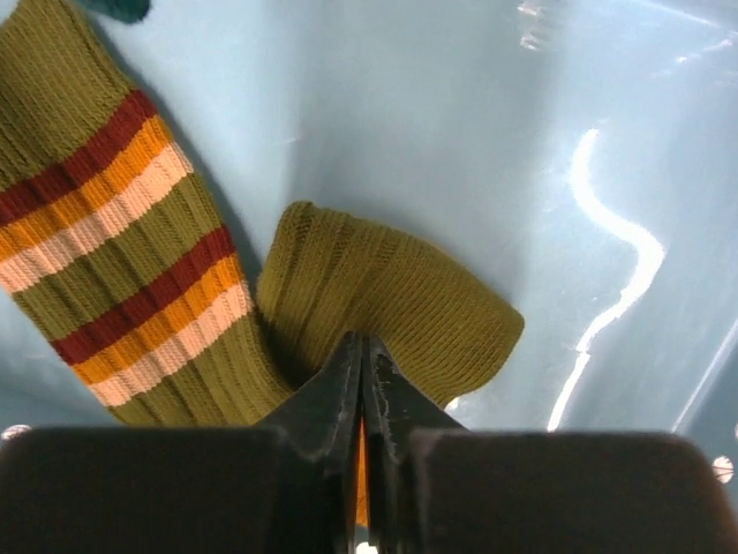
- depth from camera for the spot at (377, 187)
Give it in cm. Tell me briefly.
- The spot at (377, 187) has a depth from the camera of 15.7 cm.
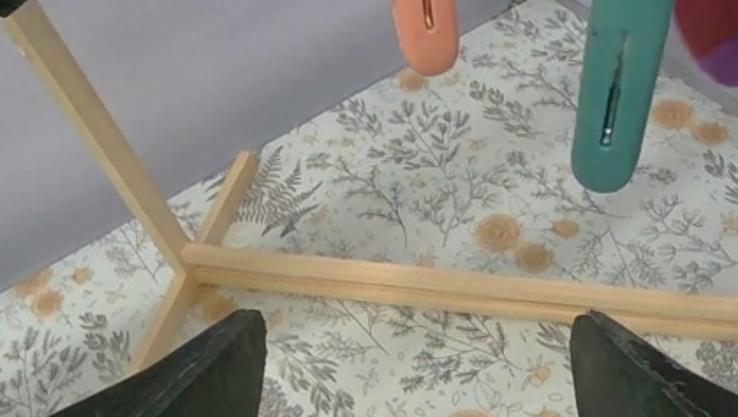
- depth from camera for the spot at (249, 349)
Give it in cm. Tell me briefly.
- The spot at (249, 349) has a depth from the camera of 13.4 cm.
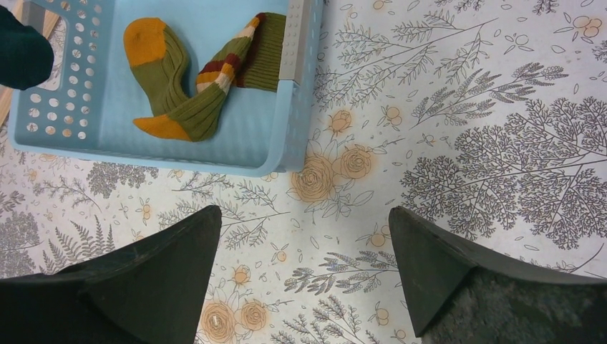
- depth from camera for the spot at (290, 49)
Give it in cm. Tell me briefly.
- The spot at (290, 49) has a depth from the camera of 20.1 cm.
